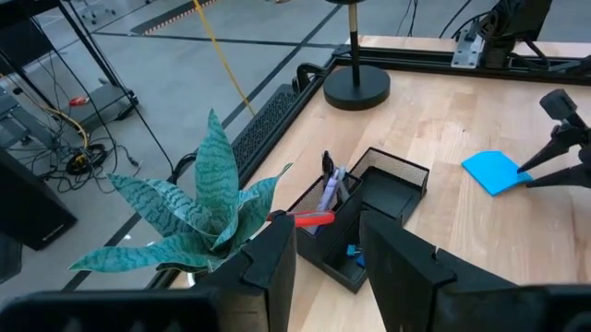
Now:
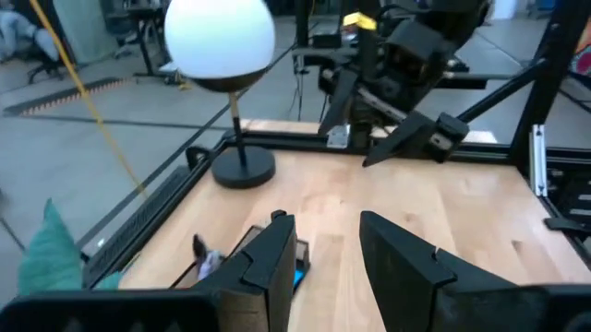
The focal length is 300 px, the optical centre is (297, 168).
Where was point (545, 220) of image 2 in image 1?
out of view
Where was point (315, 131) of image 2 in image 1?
[436, 48]
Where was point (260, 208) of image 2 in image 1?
[374, 131]
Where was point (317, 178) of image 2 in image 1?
[436, 102]
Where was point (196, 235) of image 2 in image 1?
[326, 151]
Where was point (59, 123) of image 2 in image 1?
[173, 41]
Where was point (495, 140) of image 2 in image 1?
out of view
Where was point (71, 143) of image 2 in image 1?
[184, 61]
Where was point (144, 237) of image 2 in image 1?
[266, 149]
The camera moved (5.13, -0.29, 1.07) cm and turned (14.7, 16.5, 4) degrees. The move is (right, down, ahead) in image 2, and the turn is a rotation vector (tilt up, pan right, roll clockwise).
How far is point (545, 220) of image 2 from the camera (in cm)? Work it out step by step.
Match in image 1: out of view, so can't triangulate
Depth by eye ≈ 54.1 cm
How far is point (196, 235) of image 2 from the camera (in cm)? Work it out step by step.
Match in image 1: (326, 151)
Lens distortion: small
Corrected for the turn = (326, 151) rotated by (-14.7, -16.5, -4) degrees = (240, 231)
Shift in x = 240 - 196 = 44 px
Pixels from centre = 240 - 297 = -57 px
Depth = (focal length × move right - pixels from centre × move ahead) / shift = (300 × 5.13 - (-57) × 1.07) / 44 = (1539 - (-60.99)) / 44 = 1599.99 / 44 = 36.4 cm
